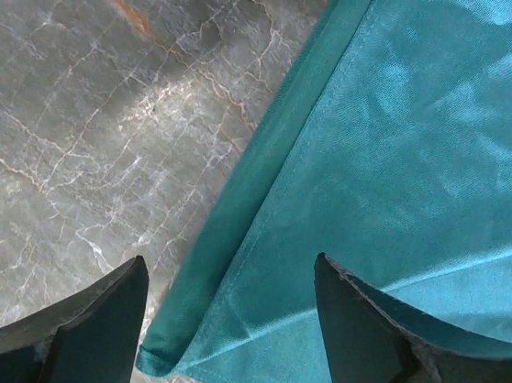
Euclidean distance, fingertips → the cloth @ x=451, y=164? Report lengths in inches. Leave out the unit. 4.5
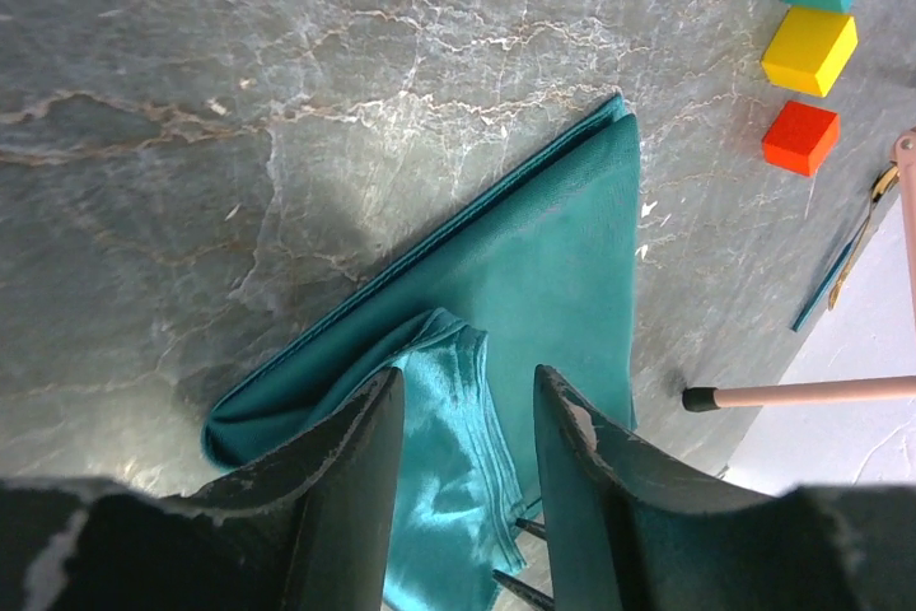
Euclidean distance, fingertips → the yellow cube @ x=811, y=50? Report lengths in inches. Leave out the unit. 8.1
